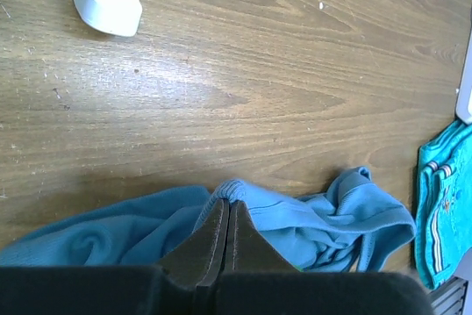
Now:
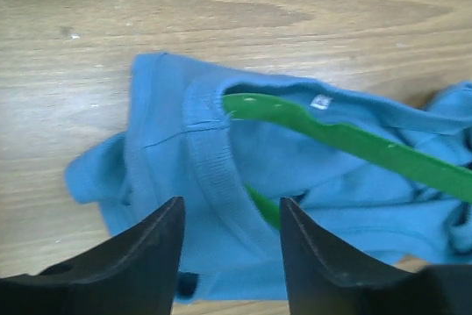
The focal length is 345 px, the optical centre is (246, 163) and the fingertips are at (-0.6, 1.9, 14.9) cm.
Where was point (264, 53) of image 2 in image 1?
[202, 134]
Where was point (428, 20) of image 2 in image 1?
[329, 109]
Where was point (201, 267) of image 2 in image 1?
out of view
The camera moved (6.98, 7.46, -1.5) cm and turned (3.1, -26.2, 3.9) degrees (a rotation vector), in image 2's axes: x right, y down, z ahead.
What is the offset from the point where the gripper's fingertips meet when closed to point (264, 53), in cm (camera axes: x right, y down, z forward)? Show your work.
In image 1: (202, 134)
Lens distortion: small
Corrected for the turn = (202, 134) rotated by (-3.1, 26.2, -3.9) degrees = (363, 150)
Disparity in x = 363 - 264 = 99 px
Pixels from centre = 363 - 246 = 117 px
Depth = (focal length * move right - pixels from centre * move ahead) / disparity = (345 * 6.98 - 117 * (-1.5)) / 99 = (2408.1 - (-175.5)) / 99 = 2583.6 / 99 = 26.1 cm
Right of the camera = (x - centre x) * depth / focal length = (264 - 246) * 26.1 / 345 = 1.4 cm
Down from the camera = (y - centre y) * depth / focal length = (53 - 163) * 26.1 / 345 = -8.3 cm
From the fingertips = (right, down, depth) - fingertips = (1.4, -8.3, 26.1) - (-0.6, 1.9, 14.9) = (2.0, -10.2, 11.2) cm
Between the fingers? no
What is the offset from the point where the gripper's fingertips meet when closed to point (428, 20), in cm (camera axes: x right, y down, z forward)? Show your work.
In image 1: (329, 109)
Lens distortion: small
Corrected for the turn = (329, 109) rotated by (-3.1, 26.2, -3.9) degrees = (526, 104)
Disparity in x = 526 - 428 = 98 px
Pixels from centre = 526 - 246 = 280 px
Depth = (focal length * move right - pixels from centre * move ahead) / disparity = (345 * 6.98 - 280 * (-1.5)) / 98 = (2408.1 - (-420)) / 98 = 2828.1 / 98 = 28.9 cm
Right of the camera ≈ 15.5 cm
Down from the camera ≈ -12.2 cm
From the fingertips = (right, down, depth) - fingertips = (15.5, -12.2, 28.9) - (-0.6, 1.9, 14.9) = (16.1, -14.1, 14.0) cm
Between the fingers? no
